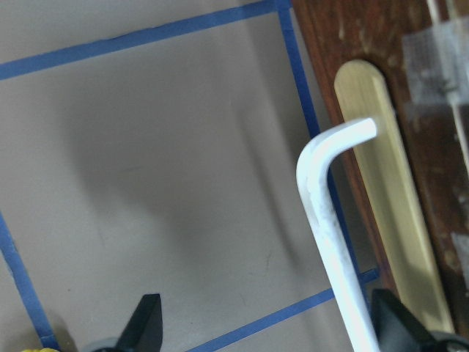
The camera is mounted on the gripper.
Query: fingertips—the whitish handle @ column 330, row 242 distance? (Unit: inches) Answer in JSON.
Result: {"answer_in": 2.2}
